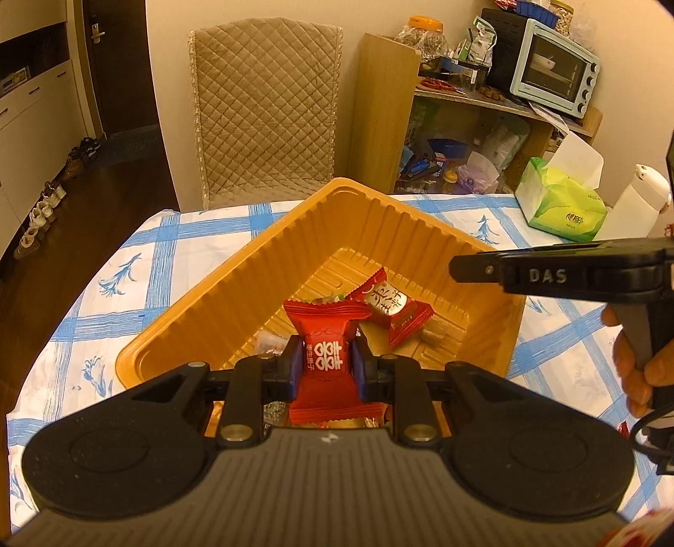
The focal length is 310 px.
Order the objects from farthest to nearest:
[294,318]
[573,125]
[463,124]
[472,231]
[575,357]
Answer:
[463,124]
[573,125]
[472,231]
[575,357]
[294,318]

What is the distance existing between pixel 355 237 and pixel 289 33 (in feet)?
2.355

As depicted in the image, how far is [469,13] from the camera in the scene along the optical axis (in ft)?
2.620

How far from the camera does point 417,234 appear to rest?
28.9cm

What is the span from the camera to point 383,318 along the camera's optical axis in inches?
9.91

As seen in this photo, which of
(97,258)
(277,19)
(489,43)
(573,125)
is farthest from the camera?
(97,258)

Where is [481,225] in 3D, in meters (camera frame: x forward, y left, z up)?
(0.391, -0.207, 0.056)

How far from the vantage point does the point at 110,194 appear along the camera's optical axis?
5.324ft

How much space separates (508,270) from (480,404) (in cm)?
9.0

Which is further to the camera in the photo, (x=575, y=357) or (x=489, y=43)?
(x=489, y=43)

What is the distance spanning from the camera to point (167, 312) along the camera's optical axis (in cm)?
19.2

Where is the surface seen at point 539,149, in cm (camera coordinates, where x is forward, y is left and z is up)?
(88.9, -75.6, 42.2)

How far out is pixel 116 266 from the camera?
0.962 feet

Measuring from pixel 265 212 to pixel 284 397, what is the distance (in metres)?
0.303

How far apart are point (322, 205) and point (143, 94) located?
2692 mm

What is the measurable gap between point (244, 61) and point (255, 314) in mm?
769

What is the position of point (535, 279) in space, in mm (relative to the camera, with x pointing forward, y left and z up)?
(117, -91, -6)

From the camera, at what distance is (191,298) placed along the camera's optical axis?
20.2 cm

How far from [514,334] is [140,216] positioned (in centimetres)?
176.9

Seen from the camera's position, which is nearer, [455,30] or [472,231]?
[472,231]

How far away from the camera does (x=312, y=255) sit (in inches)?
11.81

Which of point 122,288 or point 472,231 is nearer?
point 122,288

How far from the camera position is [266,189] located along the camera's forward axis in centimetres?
98.5
